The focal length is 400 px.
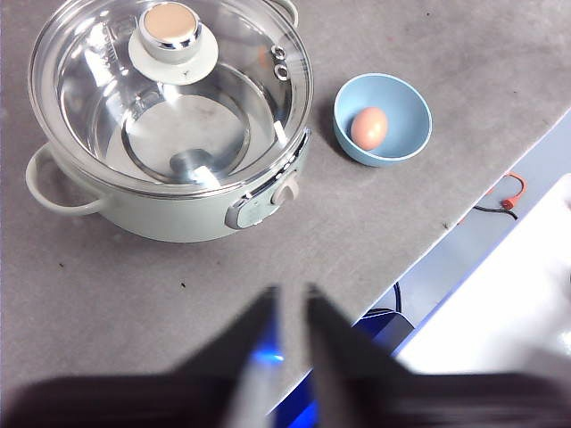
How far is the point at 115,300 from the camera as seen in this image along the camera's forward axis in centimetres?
41.6

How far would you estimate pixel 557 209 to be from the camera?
0.603 metres

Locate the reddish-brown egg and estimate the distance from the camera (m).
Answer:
(369,127), 0.484 m

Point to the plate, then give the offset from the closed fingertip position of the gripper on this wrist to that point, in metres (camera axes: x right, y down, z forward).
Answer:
(405,98), offset (0.140, -0.171, 0.370)

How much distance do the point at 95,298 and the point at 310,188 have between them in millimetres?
262

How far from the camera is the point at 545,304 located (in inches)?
20.40

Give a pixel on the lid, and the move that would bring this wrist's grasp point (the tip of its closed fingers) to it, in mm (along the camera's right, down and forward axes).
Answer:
(88, 81), offset (-189, -151, 247)

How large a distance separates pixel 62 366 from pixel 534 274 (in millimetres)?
569

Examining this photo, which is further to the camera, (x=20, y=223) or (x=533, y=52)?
(x=533, y=52)

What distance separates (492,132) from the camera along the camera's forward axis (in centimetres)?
55.3

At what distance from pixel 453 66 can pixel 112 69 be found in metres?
0.455

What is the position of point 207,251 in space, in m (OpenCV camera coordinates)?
(-0.094, 0.040, 0.447)

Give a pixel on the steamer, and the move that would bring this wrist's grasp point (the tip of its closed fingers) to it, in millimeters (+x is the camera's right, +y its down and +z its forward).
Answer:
[178, 215], offset (-97, -26, 216)

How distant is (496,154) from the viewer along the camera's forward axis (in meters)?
0.541

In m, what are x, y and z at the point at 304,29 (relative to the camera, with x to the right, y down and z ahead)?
(0.017, -0.261, 0.573)

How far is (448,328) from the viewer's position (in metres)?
0.510

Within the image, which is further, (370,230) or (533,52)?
(533,52)

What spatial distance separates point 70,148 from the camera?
1.068ft

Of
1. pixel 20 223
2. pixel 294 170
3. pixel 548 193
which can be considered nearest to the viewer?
pixel 294 170

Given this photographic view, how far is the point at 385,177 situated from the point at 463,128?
5.53 inches

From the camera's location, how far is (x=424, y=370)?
488 millimetres
